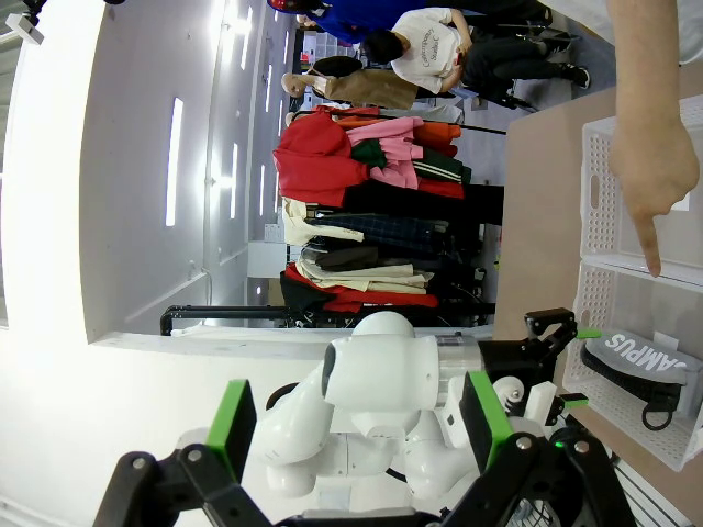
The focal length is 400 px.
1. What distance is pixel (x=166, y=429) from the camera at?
about 185.2 cm
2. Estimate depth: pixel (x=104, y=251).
about 194.9 cm
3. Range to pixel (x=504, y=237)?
about 96.1 cm
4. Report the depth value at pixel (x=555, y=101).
about 191.0 cm
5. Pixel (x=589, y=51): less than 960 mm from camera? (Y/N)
N
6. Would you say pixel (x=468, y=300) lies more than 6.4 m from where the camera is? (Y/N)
N
